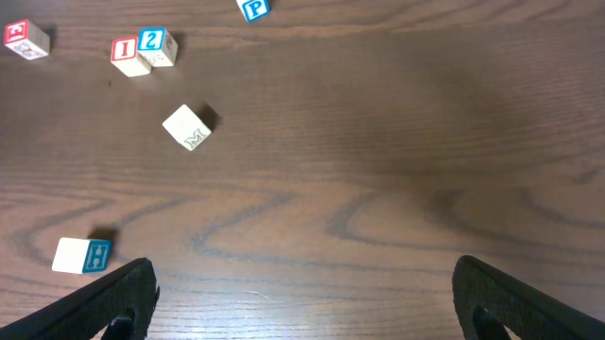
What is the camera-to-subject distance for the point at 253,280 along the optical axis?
0.939ft

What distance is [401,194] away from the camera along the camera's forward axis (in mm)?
292

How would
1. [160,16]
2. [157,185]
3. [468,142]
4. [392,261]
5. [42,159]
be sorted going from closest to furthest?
[392,261] → [468,142] → [157,185] → [42,159] → [160,16]

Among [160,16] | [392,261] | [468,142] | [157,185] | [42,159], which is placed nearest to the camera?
[392,261]

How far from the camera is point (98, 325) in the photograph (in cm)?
7.3

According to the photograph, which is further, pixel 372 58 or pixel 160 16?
pixel 160 16

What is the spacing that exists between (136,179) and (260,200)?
5.48 inches

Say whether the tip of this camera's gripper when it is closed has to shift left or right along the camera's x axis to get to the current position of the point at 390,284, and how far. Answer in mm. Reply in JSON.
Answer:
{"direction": "right", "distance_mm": 81}

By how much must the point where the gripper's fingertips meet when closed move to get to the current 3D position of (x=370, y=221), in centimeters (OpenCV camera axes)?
(6.6, 1.5, 19.4)

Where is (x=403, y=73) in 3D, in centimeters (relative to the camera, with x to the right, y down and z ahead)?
(11.1, -10.2, 32.7)

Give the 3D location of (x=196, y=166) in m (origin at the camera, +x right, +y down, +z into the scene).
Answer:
(-0.109, -0.002, 0.324)

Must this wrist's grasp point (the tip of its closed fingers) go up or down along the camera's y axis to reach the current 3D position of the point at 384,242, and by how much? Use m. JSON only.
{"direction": "down", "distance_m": 0.033}

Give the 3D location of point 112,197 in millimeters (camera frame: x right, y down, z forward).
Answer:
(-201, 31, 325)

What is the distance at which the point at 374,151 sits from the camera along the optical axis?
306 millimetres

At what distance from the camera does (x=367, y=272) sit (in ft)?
0.908

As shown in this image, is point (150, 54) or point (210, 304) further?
point (150, 54)

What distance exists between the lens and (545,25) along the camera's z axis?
0.323 metres

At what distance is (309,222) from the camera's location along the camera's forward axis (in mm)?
295

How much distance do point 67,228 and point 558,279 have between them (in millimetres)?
471

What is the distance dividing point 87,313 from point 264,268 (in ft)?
0.745

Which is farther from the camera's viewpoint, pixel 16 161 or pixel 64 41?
pixel 64 41

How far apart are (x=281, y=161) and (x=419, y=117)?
0.147 metres

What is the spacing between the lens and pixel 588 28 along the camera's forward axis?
1.039ft

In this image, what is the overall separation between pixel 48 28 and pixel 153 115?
0.702ft

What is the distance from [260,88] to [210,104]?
0.193 ft

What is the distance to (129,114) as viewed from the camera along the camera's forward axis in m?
0.351

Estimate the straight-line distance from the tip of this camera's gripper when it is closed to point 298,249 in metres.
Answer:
0.199
